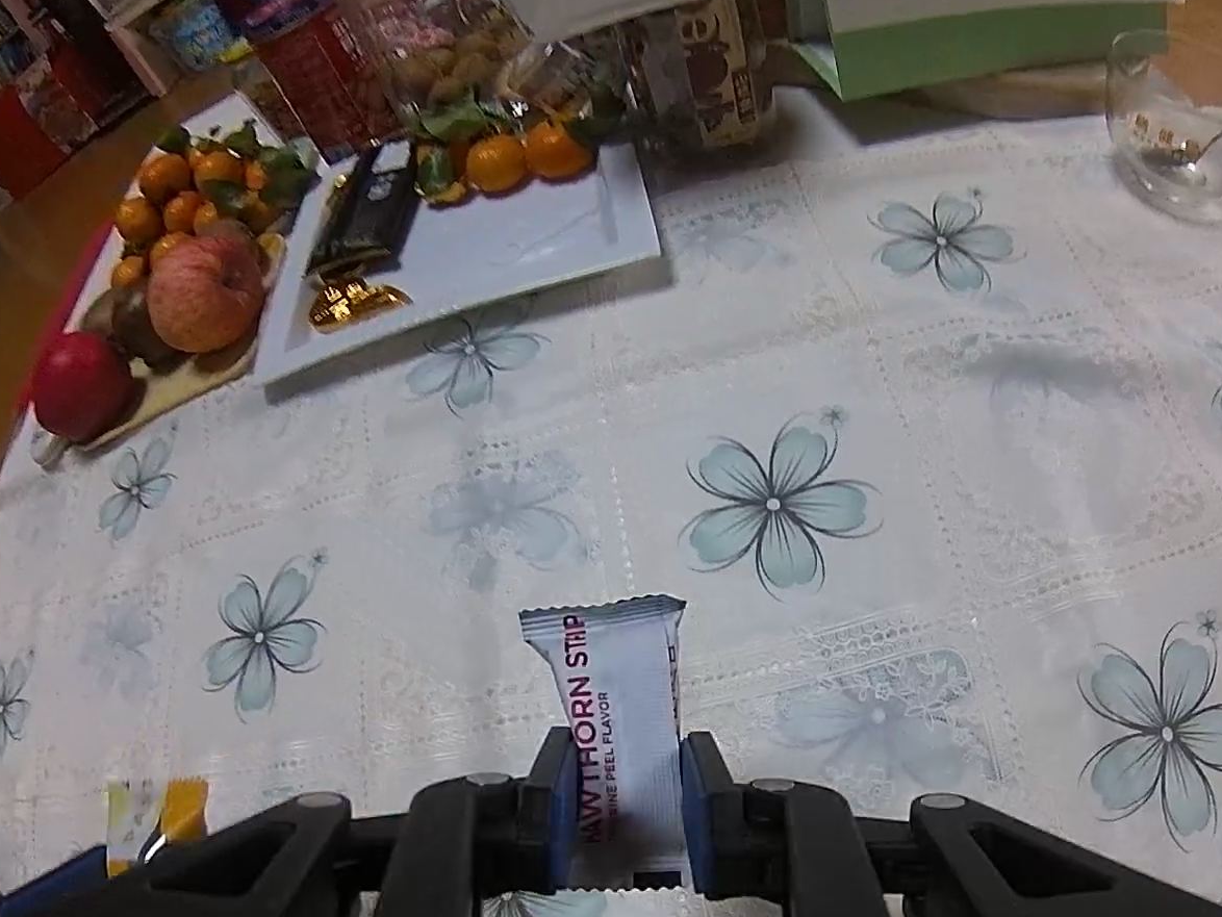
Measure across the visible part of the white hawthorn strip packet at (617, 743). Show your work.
Real size ≈ 5.1 cm
Endpoints: (601, 605), (633, 876)
Size in pixels = √((633 − 601)² + (876 − 605)²) = 273 px
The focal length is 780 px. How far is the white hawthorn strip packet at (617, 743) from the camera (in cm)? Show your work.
Distance from the camera = focal length × real size / size in pixels = 780 × 5.1 / 273 = 14.6 cm
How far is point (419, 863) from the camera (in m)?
0.07
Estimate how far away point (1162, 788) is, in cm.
21.9
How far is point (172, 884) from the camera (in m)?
0.07
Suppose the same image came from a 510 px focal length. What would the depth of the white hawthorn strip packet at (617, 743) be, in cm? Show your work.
Distance from the camera = focal length × real size / size in pixels = 510 × 5.1 / 273 = 9.5 cm
